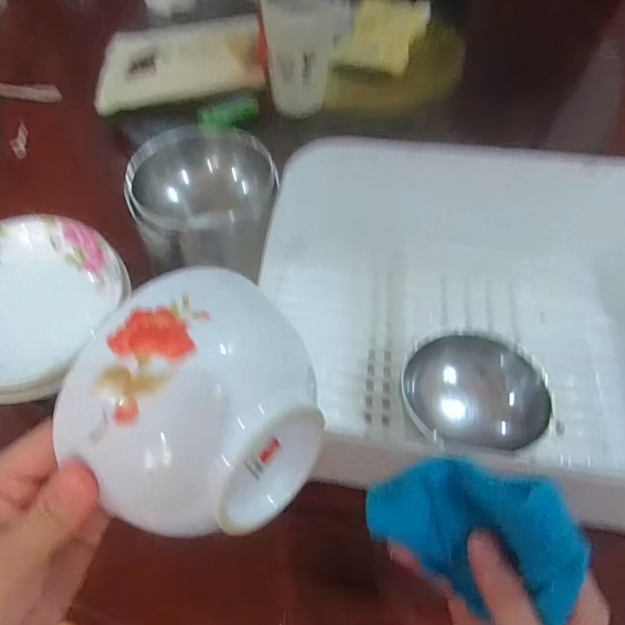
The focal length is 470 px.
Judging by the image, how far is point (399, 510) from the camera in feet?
0.798

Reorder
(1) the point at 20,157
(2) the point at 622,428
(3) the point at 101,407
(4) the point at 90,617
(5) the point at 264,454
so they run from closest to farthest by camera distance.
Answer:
(3) the point at 101,407, (5) the point at 264,454, (4) the point at 90,617, (2) the point at 622,428, (1) the point at 20,157

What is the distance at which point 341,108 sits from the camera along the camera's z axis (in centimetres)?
71.2

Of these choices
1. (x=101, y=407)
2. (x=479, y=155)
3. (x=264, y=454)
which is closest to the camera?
(x=101, y=407)

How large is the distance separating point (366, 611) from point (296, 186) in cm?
42.4

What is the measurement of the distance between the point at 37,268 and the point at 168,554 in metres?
0.311

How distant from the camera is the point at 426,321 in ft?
1.663

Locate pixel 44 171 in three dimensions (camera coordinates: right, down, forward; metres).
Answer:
(-0.377, -0.198, 0.623)

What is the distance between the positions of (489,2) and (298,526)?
1485 millimetres

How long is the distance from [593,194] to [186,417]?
46.8 cm

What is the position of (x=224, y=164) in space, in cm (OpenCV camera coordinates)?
(-8.4, -13.6, 43.4)

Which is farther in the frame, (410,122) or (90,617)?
(410,122)

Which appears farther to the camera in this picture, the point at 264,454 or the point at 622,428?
the point at 622,428

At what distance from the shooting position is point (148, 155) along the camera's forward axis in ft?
1.360

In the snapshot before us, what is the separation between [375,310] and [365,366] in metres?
0.072

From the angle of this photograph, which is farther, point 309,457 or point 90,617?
point 90,617

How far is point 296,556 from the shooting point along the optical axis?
15.08 inches

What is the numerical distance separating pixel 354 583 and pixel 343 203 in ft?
1.278

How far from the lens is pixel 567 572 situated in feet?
0.693

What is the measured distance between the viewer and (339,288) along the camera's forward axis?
52.3 cm

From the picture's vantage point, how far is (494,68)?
4.873 ft

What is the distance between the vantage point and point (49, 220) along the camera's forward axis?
1.478ft

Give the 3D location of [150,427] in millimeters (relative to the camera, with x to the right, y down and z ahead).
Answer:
(-64, 46, 175)
